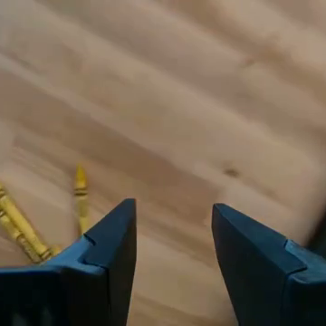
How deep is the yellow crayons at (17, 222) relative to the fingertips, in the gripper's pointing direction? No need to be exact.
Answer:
about 11 cm
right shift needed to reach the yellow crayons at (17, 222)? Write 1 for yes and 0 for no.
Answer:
0
